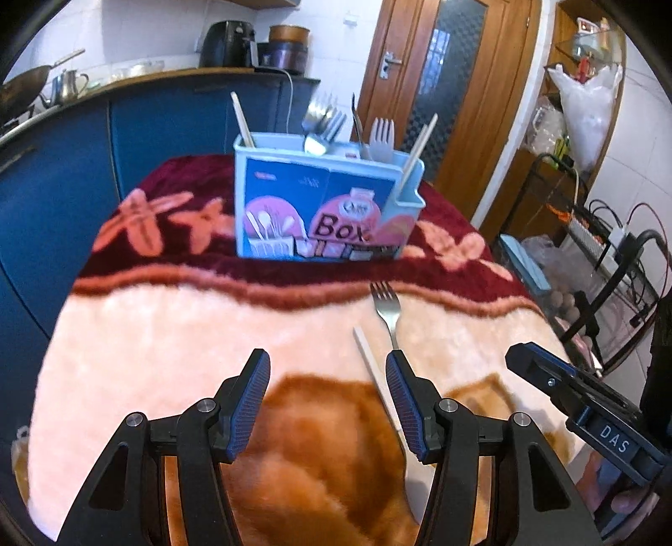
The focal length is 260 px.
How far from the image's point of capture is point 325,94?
1.225 meters

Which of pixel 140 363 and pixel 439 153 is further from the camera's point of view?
pixel 439 153

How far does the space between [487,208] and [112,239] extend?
160.4cm

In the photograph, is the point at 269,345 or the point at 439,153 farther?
the point at 439,153

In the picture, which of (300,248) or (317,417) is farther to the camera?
(300,248)

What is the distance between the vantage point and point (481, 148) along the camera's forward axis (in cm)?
113.4

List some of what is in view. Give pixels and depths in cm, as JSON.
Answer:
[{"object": "metal fork", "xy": [388, 311], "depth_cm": 22.5}, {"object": "wooden door", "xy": [444, 83], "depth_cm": 97.8}, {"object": "light blue utensil box", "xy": [323, 206], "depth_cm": 20.9}, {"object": "pale chopstick", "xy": [374, 365], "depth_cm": 19.0}]

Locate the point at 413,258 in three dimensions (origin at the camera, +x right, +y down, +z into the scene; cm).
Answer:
(10.1, -3.5, 30.4)

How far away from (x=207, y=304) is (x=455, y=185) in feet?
5.087

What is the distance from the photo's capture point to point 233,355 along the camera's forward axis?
173 millimetres

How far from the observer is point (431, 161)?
4.287 feet

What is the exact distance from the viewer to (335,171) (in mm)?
185

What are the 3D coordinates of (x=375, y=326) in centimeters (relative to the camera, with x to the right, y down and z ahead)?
(3.8, 3.3, 21.6)

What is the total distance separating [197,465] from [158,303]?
0.600 ft

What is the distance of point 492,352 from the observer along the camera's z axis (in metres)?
0.216

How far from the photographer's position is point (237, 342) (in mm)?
182

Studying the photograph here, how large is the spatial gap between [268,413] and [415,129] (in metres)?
1.537

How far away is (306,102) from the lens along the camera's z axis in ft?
4.044
